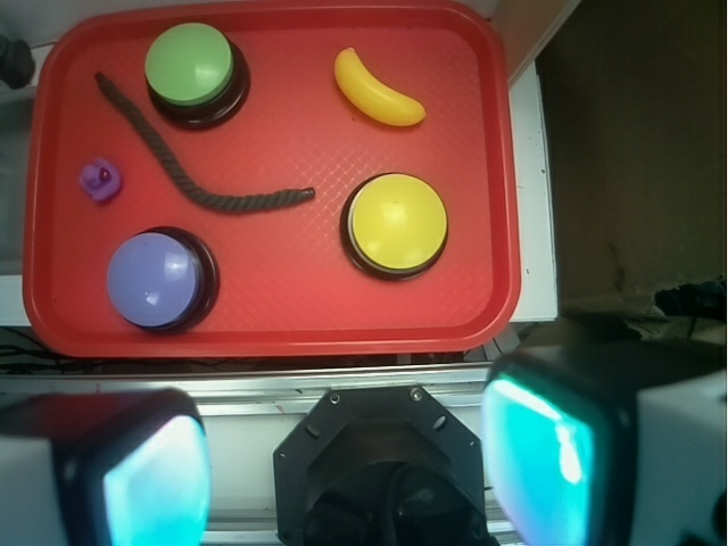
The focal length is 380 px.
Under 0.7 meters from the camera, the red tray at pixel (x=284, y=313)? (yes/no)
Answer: yes
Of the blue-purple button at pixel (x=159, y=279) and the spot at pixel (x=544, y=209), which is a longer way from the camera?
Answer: the spot at pixel (x=544, y=209)
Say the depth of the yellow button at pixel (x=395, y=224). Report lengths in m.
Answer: ~0.282 meters
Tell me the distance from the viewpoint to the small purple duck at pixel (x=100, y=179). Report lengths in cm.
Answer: ~29.8 centimeters
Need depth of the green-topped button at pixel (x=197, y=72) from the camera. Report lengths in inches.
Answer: ~11.1 inches
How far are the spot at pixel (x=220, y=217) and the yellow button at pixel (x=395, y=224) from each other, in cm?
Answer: ~14.4 centimeters
